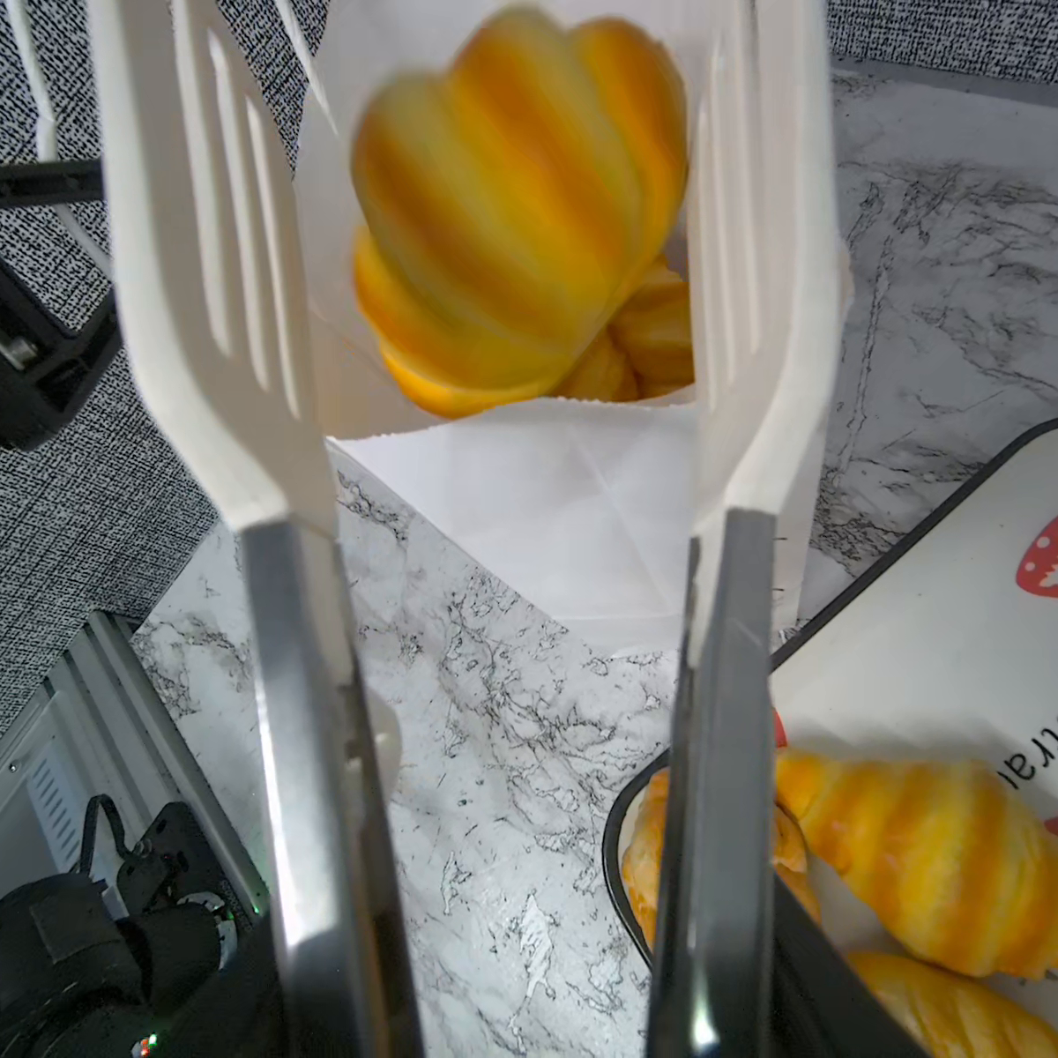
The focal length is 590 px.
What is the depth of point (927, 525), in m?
0.319
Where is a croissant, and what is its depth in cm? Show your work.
Position in the image: (980, 890)
Opposite edges: (894, 937), (1020, 801)
Size in pixels = √((1020 - 894)² + (937 - 801)²) = 185 px
Actual size ≈ 7.6 cm
Depth = focal length × actual size / size in pixels = 590 × 7.6 / 185 = 24.2 cm
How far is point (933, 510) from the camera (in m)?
0.319
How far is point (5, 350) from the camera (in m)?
0.153
